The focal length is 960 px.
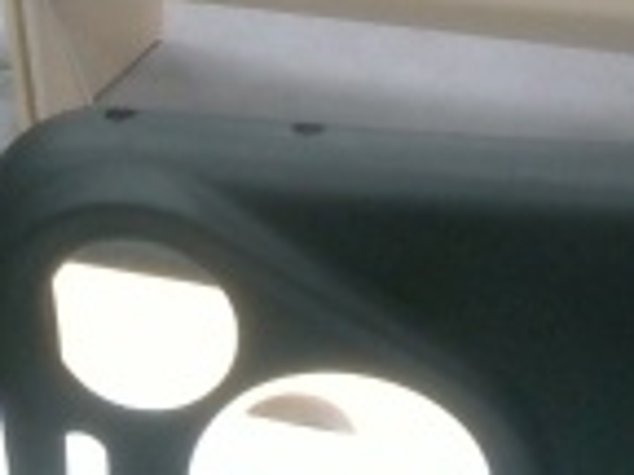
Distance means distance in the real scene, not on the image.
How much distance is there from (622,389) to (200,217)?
0.131 feet

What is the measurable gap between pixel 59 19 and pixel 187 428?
181.2 cm

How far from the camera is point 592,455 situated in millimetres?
88

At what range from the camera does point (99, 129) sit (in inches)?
3.30

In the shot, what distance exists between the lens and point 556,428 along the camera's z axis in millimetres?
87

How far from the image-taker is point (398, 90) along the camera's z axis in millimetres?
2121

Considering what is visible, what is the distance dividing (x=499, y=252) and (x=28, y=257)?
1.61 inches

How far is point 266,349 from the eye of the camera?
0.08 metres

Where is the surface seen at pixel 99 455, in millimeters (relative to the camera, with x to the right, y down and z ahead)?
(-21, 21, 93)

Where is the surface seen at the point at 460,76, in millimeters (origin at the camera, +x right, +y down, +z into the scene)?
(327, -372, 2192)

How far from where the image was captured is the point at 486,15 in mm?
1566

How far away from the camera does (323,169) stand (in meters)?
0.08

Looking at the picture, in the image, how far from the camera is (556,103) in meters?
2.10

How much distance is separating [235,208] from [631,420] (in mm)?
40

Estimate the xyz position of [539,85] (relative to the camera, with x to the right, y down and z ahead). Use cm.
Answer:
(50.1, -34.6, 216.3)

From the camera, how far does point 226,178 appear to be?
3.16 inches
